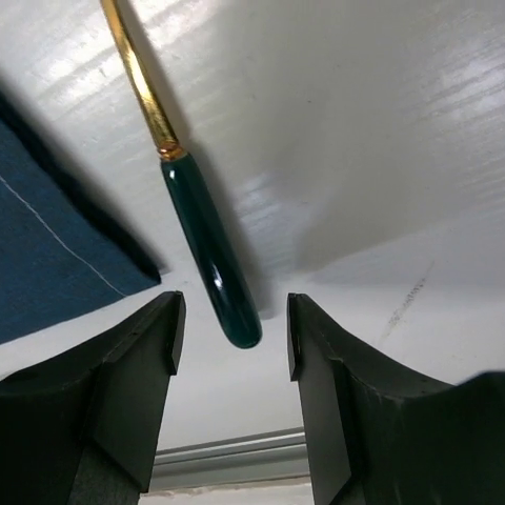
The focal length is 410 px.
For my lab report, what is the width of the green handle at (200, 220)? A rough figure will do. about 13 millimeters
